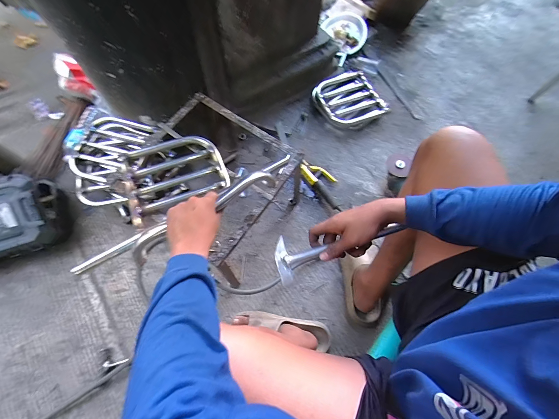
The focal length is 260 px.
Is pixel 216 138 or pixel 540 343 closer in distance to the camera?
pixel 540 343

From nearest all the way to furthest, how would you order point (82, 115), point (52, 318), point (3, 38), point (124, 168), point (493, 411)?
1. point (493, 411)
2. point (124, 168)
3. point (52, 318)
4. point (82, 115)
5. point (3, 38)

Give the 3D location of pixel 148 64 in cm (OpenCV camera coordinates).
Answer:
(-36.9, -40.9, 74.8)

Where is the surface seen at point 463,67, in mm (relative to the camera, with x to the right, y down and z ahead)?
(856, -658, 1231)

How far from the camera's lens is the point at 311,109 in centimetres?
112.2

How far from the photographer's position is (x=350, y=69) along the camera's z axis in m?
1.182

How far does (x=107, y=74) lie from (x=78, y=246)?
56.4 centimetres

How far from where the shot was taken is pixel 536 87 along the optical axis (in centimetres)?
117.6

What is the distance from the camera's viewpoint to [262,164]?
1033mm

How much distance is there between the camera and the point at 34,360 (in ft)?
2.568

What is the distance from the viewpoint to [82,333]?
0.809 meters

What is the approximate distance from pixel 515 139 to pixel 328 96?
31.66 inches

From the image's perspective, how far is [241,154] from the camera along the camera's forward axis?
104.6cm

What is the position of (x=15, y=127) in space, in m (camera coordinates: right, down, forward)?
(-1.098, -0.341, 1.103)

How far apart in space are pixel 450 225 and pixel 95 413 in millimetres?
996

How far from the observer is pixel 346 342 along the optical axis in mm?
812

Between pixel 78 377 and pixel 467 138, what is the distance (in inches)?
45.16

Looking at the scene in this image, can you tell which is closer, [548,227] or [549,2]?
[548,227]

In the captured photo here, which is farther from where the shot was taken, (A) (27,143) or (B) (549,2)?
(B) (549,2)

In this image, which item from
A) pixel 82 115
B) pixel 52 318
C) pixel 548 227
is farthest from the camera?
pixel 82 115

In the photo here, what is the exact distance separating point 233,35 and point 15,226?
0.881 m

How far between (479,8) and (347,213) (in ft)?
5.686

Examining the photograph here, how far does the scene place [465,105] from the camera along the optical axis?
1179 mm
